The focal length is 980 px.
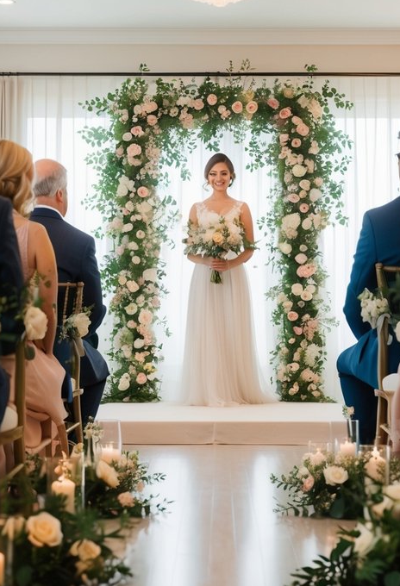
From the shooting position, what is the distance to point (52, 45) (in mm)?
9410

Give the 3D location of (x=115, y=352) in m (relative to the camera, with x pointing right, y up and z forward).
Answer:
(-0.77, -0.55, 9.04)

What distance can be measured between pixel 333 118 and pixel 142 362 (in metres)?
2.93

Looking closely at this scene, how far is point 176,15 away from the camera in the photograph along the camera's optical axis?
867 centimetres

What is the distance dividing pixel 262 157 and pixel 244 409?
253 centimetres

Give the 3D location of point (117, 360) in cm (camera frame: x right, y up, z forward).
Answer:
(-75, -62, 899)

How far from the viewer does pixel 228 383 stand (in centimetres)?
845

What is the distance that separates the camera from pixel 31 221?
178 inches

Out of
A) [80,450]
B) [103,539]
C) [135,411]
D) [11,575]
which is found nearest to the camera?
[11,575]

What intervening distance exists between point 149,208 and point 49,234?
142 inches

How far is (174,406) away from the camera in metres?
8.45

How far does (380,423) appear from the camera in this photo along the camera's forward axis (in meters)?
4.91

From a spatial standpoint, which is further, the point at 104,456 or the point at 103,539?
the point at 104,456

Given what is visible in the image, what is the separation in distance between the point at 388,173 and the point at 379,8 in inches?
64.9

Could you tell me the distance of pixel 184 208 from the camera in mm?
9272

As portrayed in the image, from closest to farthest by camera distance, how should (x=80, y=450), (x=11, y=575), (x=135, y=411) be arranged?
(x=11, y=575), (x=80, y=450), (x=135, y=411)

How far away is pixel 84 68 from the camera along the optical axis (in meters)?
9.41

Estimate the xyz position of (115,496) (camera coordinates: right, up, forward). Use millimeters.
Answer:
(-381, -925, 4507)

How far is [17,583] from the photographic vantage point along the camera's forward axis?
3.03 m

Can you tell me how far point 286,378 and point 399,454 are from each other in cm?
431

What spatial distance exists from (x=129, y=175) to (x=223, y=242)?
1.31m

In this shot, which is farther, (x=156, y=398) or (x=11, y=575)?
(x=156, y=398)

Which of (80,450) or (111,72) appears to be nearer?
(80,450)
